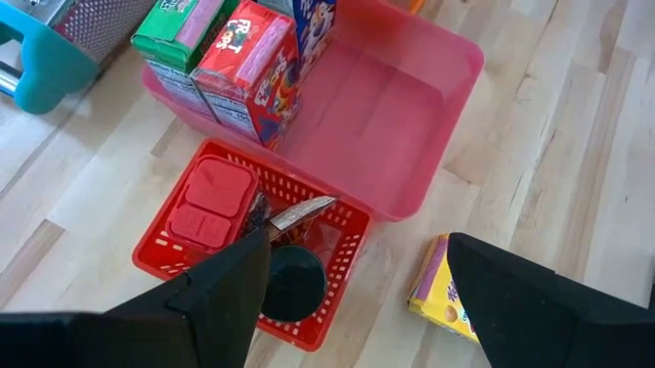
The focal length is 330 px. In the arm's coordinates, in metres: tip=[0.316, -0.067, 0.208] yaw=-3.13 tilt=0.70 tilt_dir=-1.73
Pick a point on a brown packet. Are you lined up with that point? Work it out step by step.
Brown packet: pixel (298, 214)
Where the gripper would land, going straight down: (326, 270)
Error right in the picture ≈ -0.017 m
Error up in the picture ≈ 0.035 m
Picture right, in the arm's axes = (cos(yaw), sin(yaw)) = (cos(-3.13), sin(-3.13)) = (-1.000, -0.012)
Picture up, in the arm's axes = (-sin(yaw), cos(yaw)) = (0.012, -1.000)
Move = error right × picture right + error up × picture up = -0.017 × (-1.000, -0.012) + 0.035 × (0.012, -1.000) = (0.017, -0.035) m
New position = tip + move = (0.316, -0.067) + (0.017, -0.035) = (0.333, -0.102) m
Length of the move = √(0.017² + (-0.035)²) = 0.039 m
Lined up (within 0.02 m)? 0.039 ≥ 0.02, so no
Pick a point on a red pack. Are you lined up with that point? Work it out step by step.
Red pack: pixel (210, 202)
Where the gripper would land, going straight down: (326, 270)
Error right in the picture ≈ -0.076 m
Error up in the picture ≈ 0.046 m
Picture right, in the arm's axes = (cos(yaw), sin(yaw)) = (cos(-3.13), sin(-3.13)) = (-1.000, -0.012)
Picture up, in the arm's axes = (-sin(yaw), cos(yaw)) = (0.012, -1.000)
Move = error right × picture right + error up × picture up = -0.076 × (-1.000, -0.012) + 0.046 × (0.012, -1.000) = (0.077, -0.045) m
New position = tip + move = (0.316, -0.067) + (0.077, -0.045) = (0.393, -0.112) m
Length of the move = √(0.077² + (-0.045)²) = 0.089 m
Lined up (within 0.02 m)? 0.089 ≥ 0.02, so no
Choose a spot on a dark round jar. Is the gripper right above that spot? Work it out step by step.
Dark round jar: pixel (292, 281)
Where the gripper would land, going straight down: (326, 270)
Error right in the picture ≈ -0.019 m
Error up in the picture ≈ -0.007 m
Picture right, in the arm's axes = (cos(yaw), sin(yaw)) = (cos(-3.13), sin(-3.13)) = (-1.000, -0.012)
Picture up, in the arm's axes = (-sin(yaw), cos(yaw)) = (0.012, -1.000)
Move = error right × picture right + error up × picture up = -0.019 × (-1.000, -0.012) + (-0.007) × (0.012, -1.000) = (0.019, 0.007) m
New position = tip + move = (0.316, -0.067) + (0.019, 0.007) = (0.335, -0.060) m
Length of the move = √(0.019² + 0.007²) = 0.02025 m
Lined up (within 0.02 m)? 0.02025 ≥ 0.02, so no
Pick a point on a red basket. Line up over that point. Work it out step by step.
Red basket: pixel (338, 219)
Where the gripper would land, going straight down: (326, 270)
Error right in the picture ≈ 0.022 m
Error up in the picture ≈ 0.053 m
Picture right, in the arm's axes = (cos(yaw), sin(yaw)) = (cos(-3.13), sin(-3.13)) = (-1.000, -0.012)
Picture up, in the arm's axes = (-sin(yaw), cos(yaw)) = (0.012, -1.000)
Move = error right × picture right + error up × picture up = 0.022 × (-1.000, -0.012) + 0.053 × (0.012, -1.000) = (-0.021, -0.053) m
New position = tip + move = (0.316, -0.067) + (-0.021, -0.053) = (0.295, -0.120) m
Length of the move = √((-0.021)² + (-0.053)²) = 0.057 m
Lined up to begin with (within 0.02 m)? 0.057 ≥ 0.02, so no
